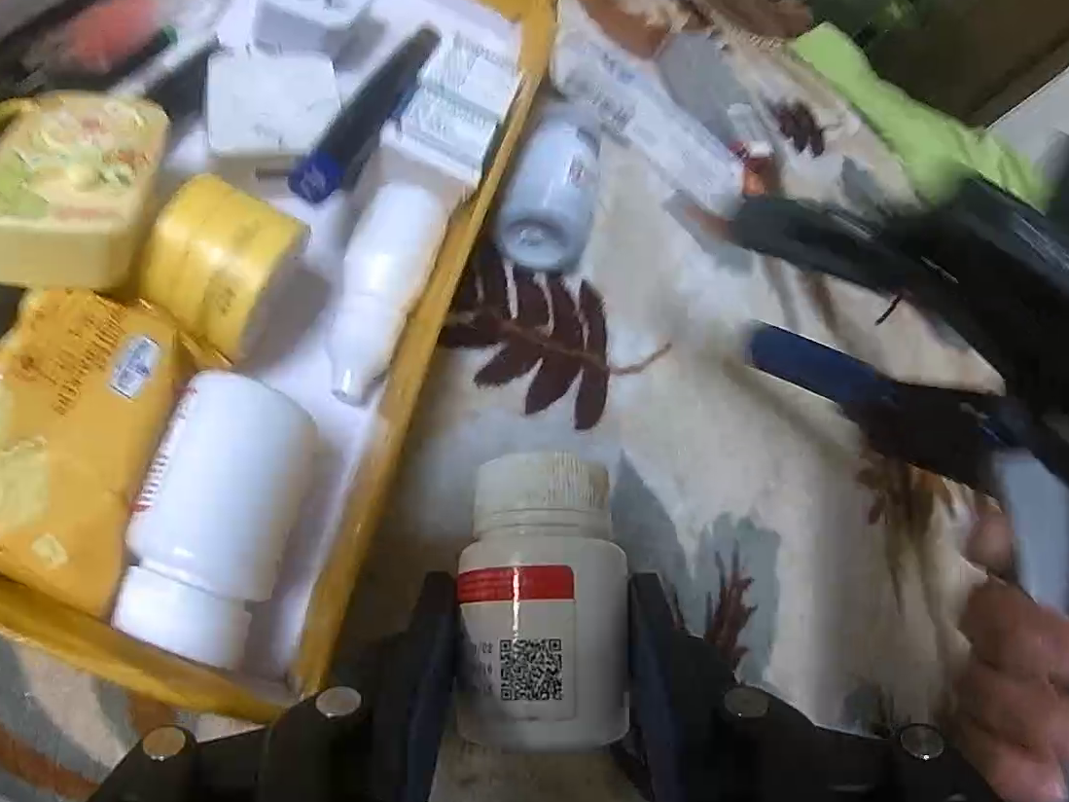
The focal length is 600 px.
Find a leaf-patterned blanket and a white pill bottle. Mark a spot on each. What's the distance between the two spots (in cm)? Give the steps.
Leaf-patterned blanket: at (704, 475), depth ≈ 22.5 cm
White pill bottle: at (539, 553), depth ≈ 10.5 cm
Gap across the image ≈ 6.3 cm
Depth gap = 22.5 - 10.5 = 12.0 cm
Straight-line distance = √(gap across the image² + depth gap²) = √(6.3² + 12.0²) = 13.6 cm
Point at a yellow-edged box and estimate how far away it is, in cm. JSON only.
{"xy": [429, 324], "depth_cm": 15.2}
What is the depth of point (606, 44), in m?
0.300
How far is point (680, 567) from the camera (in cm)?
20.3
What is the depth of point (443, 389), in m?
0.179
